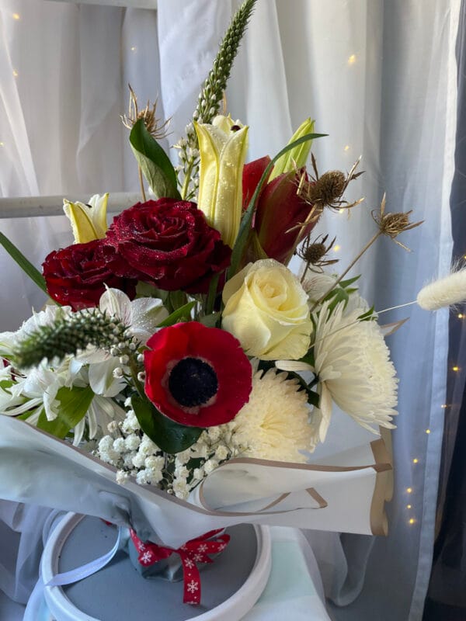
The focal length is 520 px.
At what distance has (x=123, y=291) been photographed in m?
0.45

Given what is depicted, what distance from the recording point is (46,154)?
0.93 meters

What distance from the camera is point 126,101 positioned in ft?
3.25

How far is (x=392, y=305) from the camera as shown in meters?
1.09

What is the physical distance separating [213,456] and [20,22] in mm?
793

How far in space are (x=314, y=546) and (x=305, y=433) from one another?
0.79 metres

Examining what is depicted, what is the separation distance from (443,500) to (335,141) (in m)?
0.76

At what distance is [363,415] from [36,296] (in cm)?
71

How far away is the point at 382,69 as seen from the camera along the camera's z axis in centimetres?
99

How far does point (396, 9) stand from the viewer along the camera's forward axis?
0.96m

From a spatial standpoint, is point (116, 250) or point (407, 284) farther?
point (407, 284)

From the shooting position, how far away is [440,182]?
0.95m

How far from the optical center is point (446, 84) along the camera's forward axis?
909 mm

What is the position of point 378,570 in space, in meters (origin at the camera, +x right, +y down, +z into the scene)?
(0.33, 0.59, 1.17)

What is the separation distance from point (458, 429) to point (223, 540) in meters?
0.67

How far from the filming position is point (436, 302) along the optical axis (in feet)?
1.43

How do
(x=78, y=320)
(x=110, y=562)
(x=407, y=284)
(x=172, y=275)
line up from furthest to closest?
(x=407, y=284) → (x=110, y=562) → (x=172, y=275) → (x=78, y=320)

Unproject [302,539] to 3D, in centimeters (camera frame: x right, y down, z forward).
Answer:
(10, 33, 75)

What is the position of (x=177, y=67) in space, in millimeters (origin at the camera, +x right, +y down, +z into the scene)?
(-91, -398, 853)

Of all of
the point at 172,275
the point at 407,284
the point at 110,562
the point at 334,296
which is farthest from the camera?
the point at 407,284

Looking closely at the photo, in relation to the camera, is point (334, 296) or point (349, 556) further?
point (349, 556)

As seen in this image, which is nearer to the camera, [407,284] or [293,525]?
[293,525]

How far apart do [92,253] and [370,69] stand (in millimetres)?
739
